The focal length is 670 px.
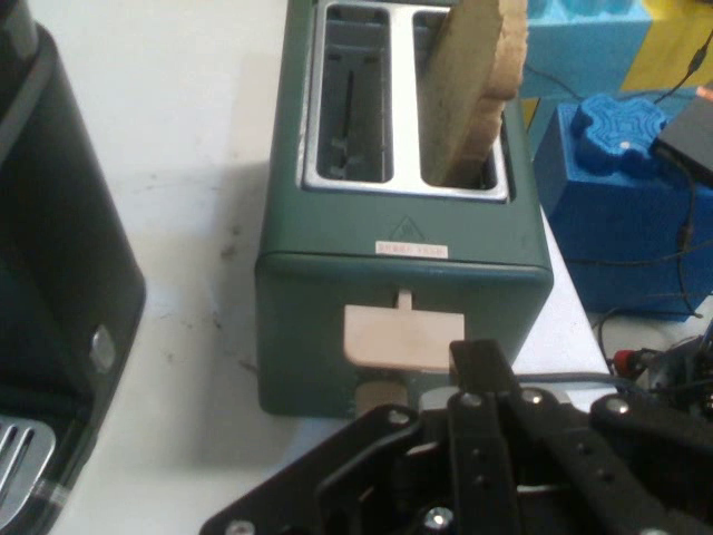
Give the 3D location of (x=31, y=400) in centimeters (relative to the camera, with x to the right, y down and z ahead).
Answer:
(-17.3, 7.2, 36.2)

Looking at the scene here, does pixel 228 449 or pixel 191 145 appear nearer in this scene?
pixel 228 449

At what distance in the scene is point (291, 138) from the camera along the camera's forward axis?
1.019 ft

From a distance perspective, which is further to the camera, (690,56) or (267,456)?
(690,56)

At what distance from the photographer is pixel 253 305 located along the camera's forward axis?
43.8 centimetres

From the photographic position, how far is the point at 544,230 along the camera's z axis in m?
0.295

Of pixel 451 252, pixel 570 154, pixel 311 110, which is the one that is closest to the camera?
pixel 451 252

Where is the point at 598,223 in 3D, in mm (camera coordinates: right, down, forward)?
(337, -60, 945)

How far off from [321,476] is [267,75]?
50.9 centimetres

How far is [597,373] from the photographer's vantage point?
0.426 metres

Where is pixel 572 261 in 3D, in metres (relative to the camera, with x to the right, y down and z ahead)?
(0.321, -0.008, 1.012)

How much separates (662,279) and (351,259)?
2.889ft

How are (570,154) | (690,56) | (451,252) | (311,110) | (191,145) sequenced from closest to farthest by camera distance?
(451,252), (311,110), (191,145), (570,154), (690,56)

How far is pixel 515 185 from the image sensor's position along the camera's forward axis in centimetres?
30.5

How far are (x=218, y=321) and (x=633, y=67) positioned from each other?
3.416 ft

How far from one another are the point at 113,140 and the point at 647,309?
876 mm

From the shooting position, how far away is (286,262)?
270 mm

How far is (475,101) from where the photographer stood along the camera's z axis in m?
0.304

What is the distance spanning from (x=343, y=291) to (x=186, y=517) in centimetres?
16.6

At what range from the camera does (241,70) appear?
579 millimetres

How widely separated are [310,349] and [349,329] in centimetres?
5.8

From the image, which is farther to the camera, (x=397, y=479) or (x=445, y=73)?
(x=445, y=73)

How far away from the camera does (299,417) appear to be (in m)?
0.394
